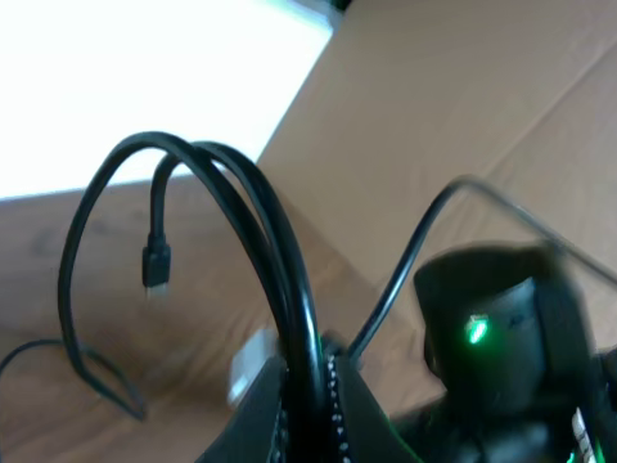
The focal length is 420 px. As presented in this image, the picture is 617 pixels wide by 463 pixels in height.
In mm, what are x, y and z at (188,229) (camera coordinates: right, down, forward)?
(-209, -3, 728)

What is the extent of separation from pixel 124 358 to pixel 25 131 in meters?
0.301

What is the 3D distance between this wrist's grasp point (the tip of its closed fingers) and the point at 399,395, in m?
0.704

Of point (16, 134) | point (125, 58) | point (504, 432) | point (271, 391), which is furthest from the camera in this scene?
point (125, 58)

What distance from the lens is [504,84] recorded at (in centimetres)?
70.3

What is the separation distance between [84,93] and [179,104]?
16.6 centimetres

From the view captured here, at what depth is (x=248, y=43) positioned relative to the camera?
0.687m

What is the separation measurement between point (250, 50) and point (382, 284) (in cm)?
53.5

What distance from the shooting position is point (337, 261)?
3.061 feet

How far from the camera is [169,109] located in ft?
2.179

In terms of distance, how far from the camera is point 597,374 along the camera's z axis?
17.6 cm

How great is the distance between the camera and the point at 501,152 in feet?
2.394

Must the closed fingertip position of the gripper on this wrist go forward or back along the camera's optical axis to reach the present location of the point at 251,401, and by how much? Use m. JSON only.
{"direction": "back", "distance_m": 0.025}

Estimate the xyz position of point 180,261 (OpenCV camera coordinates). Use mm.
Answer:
(-202, 48, 662)

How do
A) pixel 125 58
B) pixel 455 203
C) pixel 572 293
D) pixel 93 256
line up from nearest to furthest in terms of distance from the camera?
pixel 572 293 → pixel 125 58 → pixel 93 256 → pixel 455 203

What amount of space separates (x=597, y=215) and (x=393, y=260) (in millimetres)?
367

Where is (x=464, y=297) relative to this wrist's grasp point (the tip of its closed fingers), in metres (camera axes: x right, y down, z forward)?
(0.068, -0.005, 0.085)

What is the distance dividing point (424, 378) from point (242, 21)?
2.344 feet

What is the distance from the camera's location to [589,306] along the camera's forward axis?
0.720 metres

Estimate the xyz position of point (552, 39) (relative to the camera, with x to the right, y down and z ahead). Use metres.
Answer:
(0.387, -0.305, 0.656)

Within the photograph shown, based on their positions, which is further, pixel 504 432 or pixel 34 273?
pixel 34 273

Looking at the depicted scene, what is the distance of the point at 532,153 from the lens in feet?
2.319

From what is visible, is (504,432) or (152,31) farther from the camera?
(152,31)

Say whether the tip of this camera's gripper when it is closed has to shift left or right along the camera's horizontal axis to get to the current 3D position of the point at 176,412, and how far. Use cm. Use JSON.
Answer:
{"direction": "left", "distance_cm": 15.3}

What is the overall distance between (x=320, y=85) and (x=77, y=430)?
73.3 centimetres

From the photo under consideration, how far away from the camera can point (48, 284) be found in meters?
0.506
